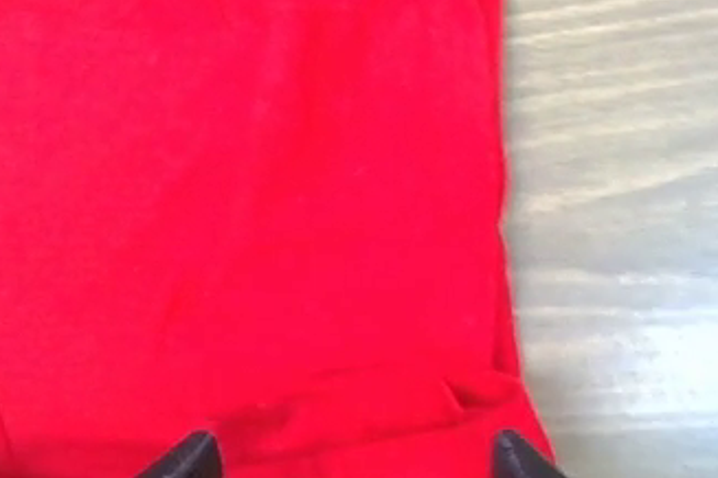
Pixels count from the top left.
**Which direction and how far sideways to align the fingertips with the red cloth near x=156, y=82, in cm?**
7.1 centimetres to the left.

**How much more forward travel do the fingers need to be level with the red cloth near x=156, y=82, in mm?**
Around 177 millimetres.

